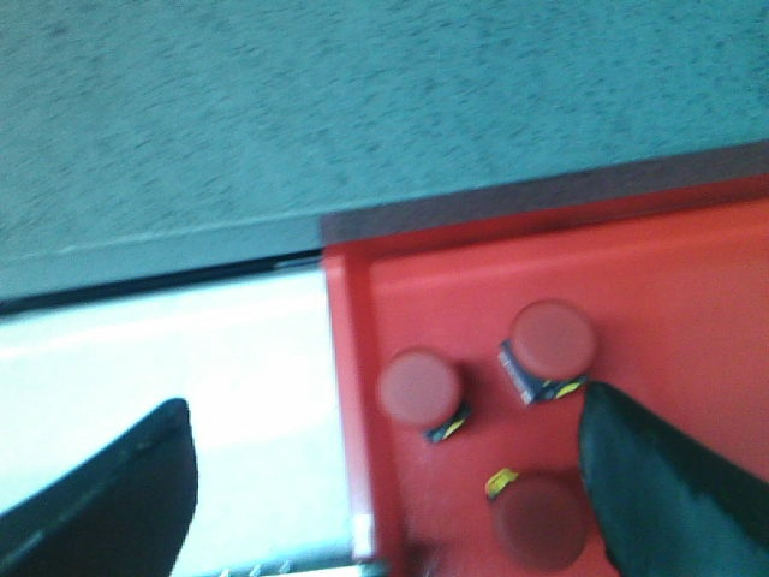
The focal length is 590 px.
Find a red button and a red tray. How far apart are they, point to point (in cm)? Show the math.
Red button: at (421, 385), depth ≈ 26.4 cm
Red tray: at (671, 287), depth ≈ 33.9 cm
Offset across the image ≈ 15.3 cm
Depth offset = 33.9 - 26.4 = 7.5 cm
Distance = √(offset across the image² + depth offset²) = √(15.3² + 7.5²) = 17.0 cm
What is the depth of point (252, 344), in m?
0.364
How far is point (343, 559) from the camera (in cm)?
31.7
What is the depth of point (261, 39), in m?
0.320
